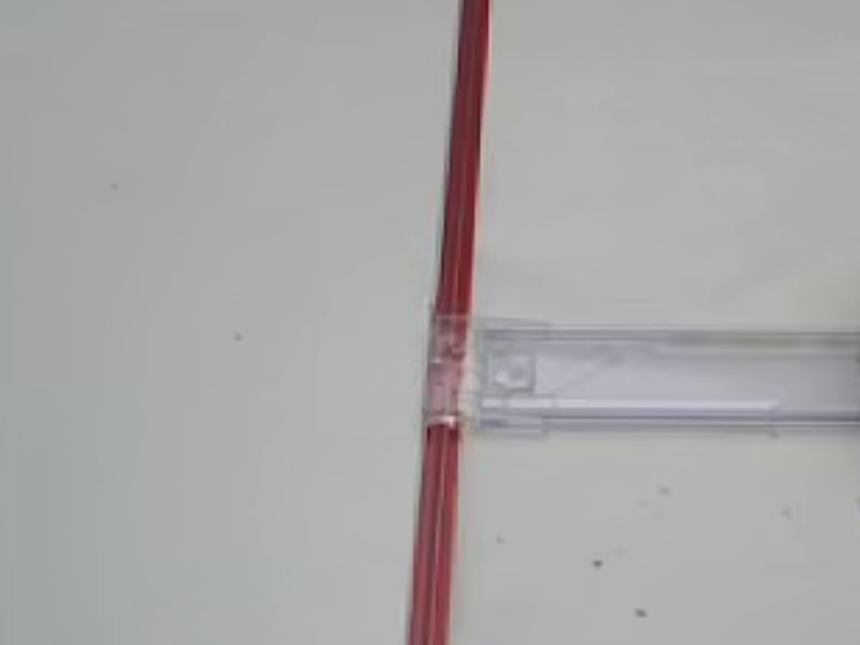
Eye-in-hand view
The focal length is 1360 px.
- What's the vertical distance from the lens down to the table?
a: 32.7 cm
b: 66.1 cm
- a
